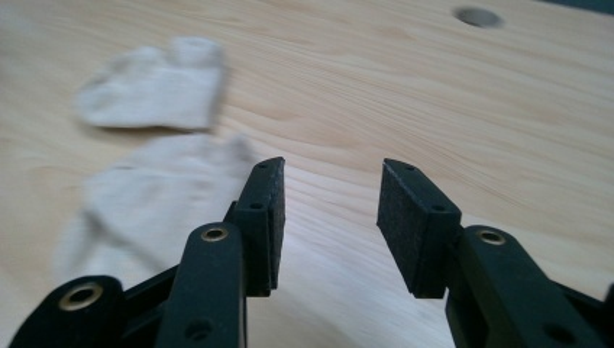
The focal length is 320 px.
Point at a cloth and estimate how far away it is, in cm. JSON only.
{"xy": [157, 87], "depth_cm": 21.2}
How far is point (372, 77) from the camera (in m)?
0.26
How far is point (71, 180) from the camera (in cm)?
18.5
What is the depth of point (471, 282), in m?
0.06
